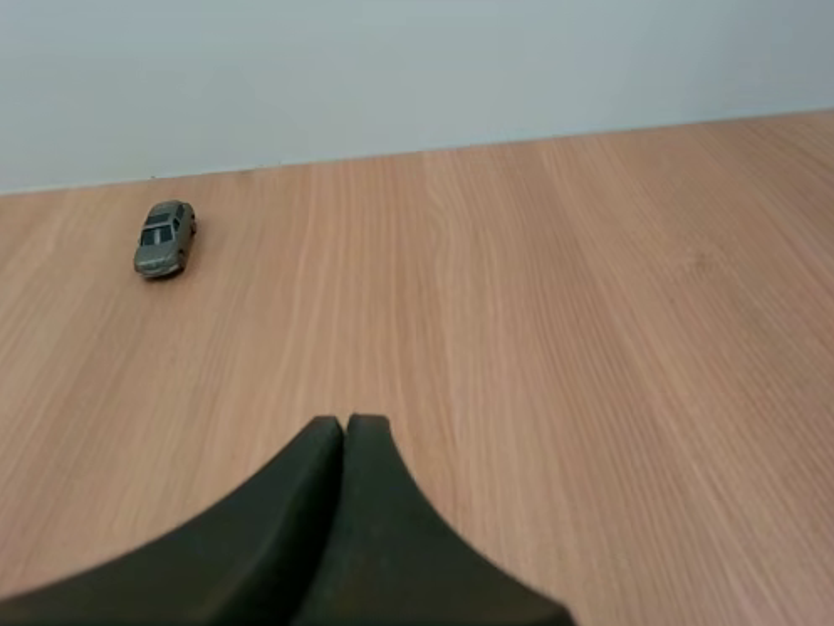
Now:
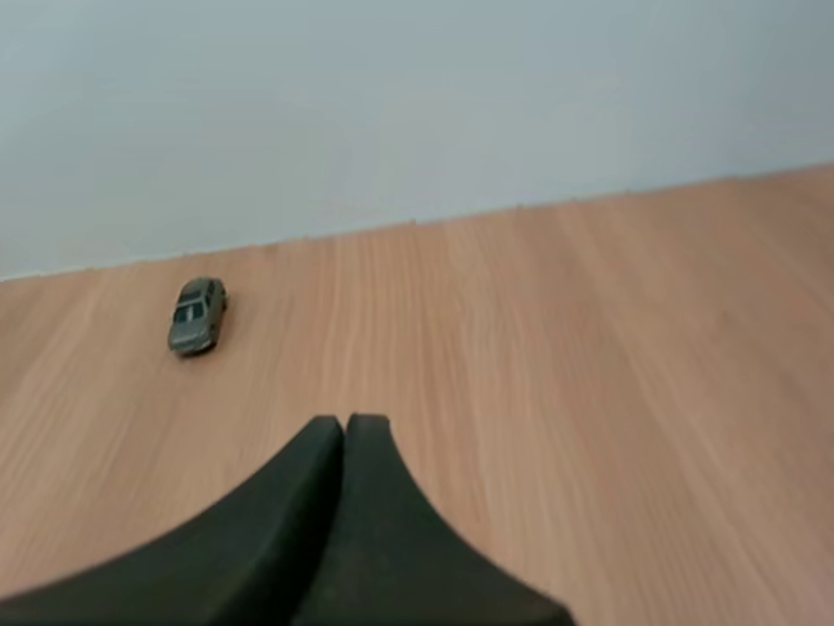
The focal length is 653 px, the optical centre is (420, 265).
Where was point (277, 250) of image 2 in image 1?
[250, 177]
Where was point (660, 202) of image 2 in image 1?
[642, 142]
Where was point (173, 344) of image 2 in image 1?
[139, 267]
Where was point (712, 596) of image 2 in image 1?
[671, 522]
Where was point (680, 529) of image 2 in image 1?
[644, 459]
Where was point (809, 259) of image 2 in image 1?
[786, 203]
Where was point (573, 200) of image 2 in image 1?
[554, 137]
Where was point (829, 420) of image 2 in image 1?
[795, 359]
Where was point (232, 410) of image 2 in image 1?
[199, 334]
